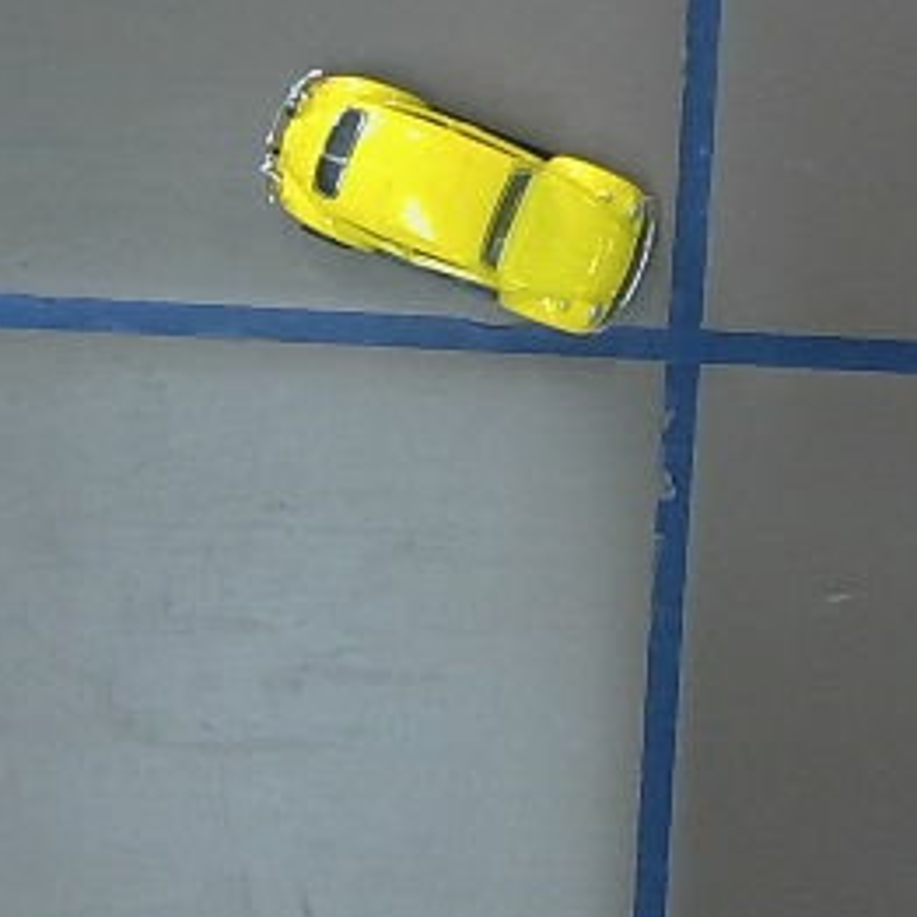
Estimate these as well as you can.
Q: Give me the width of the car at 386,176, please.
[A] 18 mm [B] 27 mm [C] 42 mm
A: [C] 42 mm
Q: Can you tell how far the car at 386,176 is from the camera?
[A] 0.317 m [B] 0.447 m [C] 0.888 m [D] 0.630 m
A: [B] 0.447 m
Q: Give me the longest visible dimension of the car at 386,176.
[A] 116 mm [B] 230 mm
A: [A] 116 mm
